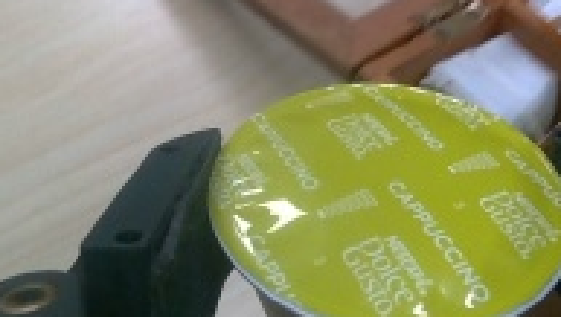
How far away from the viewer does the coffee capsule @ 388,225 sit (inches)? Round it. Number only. 3
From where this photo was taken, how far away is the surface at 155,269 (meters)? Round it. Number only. 0.07
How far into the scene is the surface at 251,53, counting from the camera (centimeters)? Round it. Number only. 26
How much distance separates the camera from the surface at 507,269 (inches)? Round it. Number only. 3
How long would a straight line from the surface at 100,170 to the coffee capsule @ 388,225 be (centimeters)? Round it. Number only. 16
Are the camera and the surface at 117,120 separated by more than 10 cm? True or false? true
